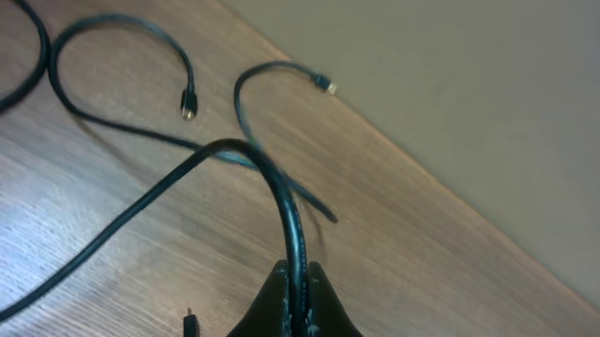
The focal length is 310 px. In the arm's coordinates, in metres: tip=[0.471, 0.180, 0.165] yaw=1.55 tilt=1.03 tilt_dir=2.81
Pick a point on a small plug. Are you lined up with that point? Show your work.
Small plug: pixel (188, 95)
Where the gripper would land if lowered vertically: (197, 309)
Error right in the image ≈ -0.042 m
Error up in the image ≈ 0.191 m
Image right, in the arm's axes = (cos(yaw), sin(yaw)) = (cos(1.55), sin(1.55)) = (0.021, 1.000)
Image up, in the arm's axes = (-sin(yaw), cos(yaw)) = (-1.000, 0.021)
Move = error right × image right + error up × image up = -0.042 × (0.021, 1.000) + 0.191 × (-1.000, 0.021) = (-0.192, -0.038) m
New position = tip + move = (0.471, 0.180) + (-0.192, -0.038) = (0.279, 0.142) m
Length of the move = √((-0.192)² + (-0.038)²) = 0.196 m
Lined up (within 0.02 m)? 0.196 ≥ 0.02, so no
